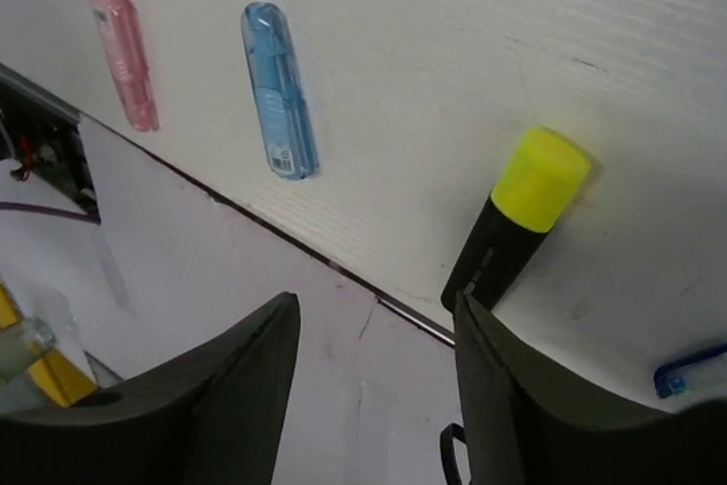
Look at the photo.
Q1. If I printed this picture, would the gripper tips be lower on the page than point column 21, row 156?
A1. Yes

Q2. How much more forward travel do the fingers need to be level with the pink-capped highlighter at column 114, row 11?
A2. About 0.201 m

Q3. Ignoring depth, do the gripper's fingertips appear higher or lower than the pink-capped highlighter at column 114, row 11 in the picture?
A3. Lower

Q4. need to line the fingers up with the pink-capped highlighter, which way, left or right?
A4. Left

